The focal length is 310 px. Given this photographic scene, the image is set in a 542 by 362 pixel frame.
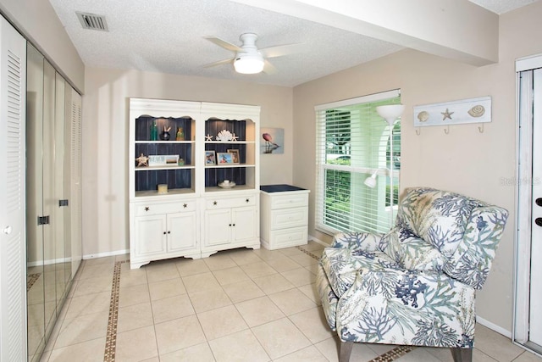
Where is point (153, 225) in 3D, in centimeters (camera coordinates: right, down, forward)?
(-141, 53, 371)

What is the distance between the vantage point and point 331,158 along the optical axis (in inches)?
171

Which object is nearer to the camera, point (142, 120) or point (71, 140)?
point (71, 140)

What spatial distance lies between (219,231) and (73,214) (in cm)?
167

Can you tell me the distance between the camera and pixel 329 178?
4.43 meters

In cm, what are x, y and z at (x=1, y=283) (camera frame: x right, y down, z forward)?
(-130, 49, 148)

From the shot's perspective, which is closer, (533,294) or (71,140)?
(533,294)

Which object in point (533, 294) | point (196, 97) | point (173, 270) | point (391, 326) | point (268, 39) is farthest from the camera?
point (196, 97)

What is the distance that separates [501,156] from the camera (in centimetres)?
236

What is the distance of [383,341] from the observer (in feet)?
6.35

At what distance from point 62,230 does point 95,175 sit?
1.37 m

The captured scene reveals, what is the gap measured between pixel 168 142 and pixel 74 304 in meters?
1.96

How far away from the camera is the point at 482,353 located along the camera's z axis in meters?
2.16

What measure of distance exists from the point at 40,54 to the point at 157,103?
1.60 m

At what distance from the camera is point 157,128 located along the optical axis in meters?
4.09

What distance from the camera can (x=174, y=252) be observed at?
12.6 ft

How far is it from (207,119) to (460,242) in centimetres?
304

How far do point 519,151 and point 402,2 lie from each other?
4.67ft

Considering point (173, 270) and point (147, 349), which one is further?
point (173, 270)

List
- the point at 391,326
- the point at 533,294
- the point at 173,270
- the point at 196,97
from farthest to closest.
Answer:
the point at 196,97
the point at 173,270
the point at 533,294
the point at 391,326

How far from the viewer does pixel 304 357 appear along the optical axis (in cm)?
211

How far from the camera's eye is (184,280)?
3348mm

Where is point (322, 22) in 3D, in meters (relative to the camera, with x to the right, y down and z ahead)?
(0.28, -0.85, 1.66)
